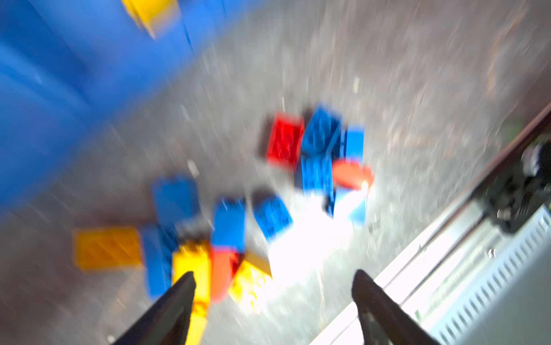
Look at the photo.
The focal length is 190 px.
> With the yellow lego at (106, 247) as the reference, is the blue brick at (272, 216) to its left or right in the image?
Right
> i'm wondering: would 130 mm forward take the fingertips past the yellow lego at (106, 247)?
Yes
